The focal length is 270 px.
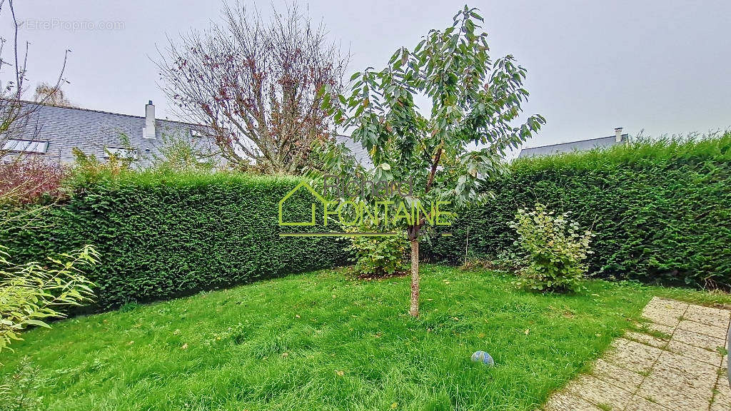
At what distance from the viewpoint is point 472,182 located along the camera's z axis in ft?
7.72

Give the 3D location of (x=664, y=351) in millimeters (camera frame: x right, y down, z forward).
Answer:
(2636, 1285, 2379)

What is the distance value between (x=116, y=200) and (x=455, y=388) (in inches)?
201

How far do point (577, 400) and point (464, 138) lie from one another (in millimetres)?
2186

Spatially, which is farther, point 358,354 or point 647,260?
point 647,260

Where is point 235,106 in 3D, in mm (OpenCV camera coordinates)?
(-3807, -2905, 7941)

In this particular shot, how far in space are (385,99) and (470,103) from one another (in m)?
0.84

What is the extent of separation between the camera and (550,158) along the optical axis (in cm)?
505

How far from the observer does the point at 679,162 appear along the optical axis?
4012 mm

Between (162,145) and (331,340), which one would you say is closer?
(331,340)

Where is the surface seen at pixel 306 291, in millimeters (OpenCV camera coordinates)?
(-933, 1363, 4281)

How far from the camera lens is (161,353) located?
102 inches

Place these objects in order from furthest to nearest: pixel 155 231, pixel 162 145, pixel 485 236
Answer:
pixel 162 145
pixel 485 236
pixel 155 231

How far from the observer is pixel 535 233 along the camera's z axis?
13.5ft

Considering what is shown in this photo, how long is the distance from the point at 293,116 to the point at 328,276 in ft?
17.2

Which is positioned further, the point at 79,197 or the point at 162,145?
the point at 162,145

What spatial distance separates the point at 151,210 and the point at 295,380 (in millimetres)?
3985

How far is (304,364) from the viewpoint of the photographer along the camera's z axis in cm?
222

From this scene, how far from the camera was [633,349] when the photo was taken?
7.89 feet

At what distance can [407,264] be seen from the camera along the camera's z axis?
5.88 m

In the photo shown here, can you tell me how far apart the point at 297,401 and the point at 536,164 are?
5433mm

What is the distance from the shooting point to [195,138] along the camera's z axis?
9312 millimetres

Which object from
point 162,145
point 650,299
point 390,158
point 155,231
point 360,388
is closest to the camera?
point 360,388
